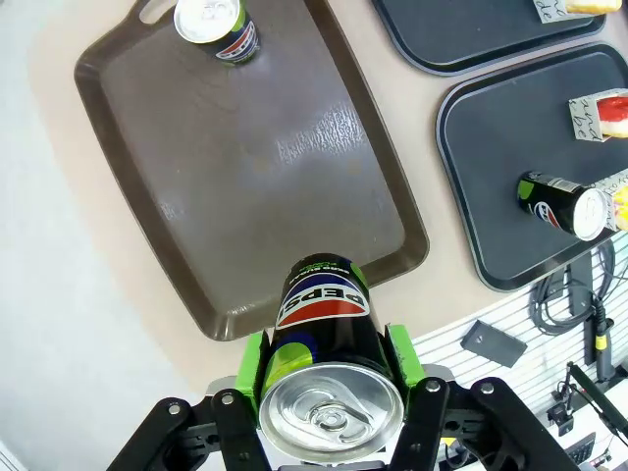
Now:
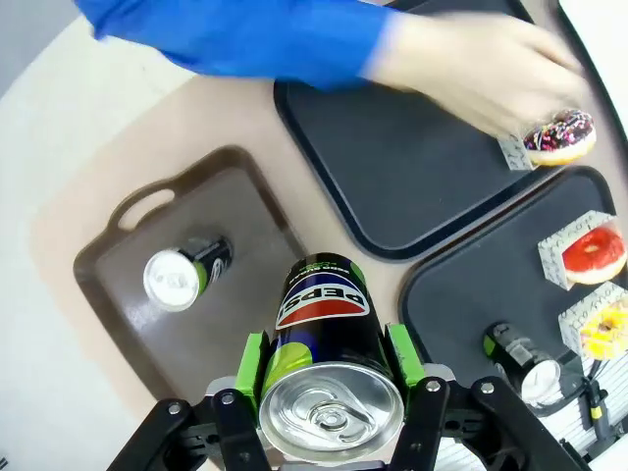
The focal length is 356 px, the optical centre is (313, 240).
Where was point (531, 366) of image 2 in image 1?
[581, 193]
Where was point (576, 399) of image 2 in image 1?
[582, 324]
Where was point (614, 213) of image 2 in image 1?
out of view
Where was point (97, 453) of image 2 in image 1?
[58, 328]
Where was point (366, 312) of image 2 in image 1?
on the gripper
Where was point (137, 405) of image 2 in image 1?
[114, 248]
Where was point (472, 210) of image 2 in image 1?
[508, 47]
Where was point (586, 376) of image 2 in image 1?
[594, 297]
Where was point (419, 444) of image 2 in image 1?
on the gripper
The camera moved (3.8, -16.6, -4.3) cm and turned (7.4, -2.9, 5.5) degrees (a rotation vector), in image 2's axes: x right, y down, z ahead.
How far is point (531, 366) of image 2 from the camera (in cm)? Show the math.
In image 1: (581, 193)
Lens distortion: too large to triangulate
Depth ≈ 30.3 cm
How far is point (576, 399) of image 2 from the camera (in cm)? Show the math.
In image 1: (582, 324)
Lens distortion: too large to triangulate
Depth ≈ 60.7 cm
